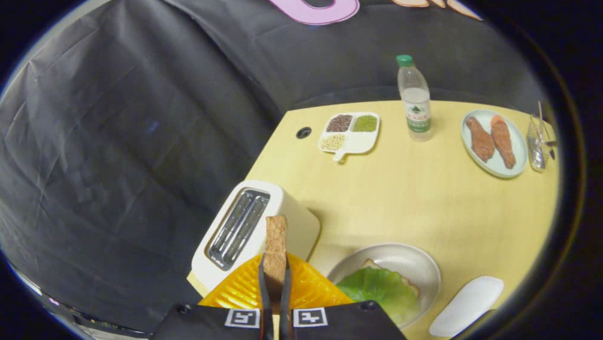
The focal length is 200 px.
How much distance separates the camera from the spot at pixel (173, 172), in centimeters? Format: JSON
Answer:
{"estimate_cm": 62.2}
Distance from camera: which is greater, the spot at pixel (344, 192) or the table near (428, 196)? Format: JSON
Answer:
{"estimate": "spot at pixel (344, 192)"}
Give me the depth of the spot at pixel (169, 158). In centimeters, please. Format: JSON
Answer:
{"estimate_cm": 60.5}
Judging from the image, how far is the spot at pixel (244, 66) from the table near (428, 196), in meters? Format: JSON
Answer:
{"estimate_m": 0.805}
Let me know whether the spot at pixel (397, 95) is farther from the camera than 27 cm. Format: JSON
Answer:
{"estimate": true}
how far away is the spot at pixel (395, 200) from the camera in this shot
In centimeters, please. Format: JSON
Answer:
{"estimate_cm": 34.6}
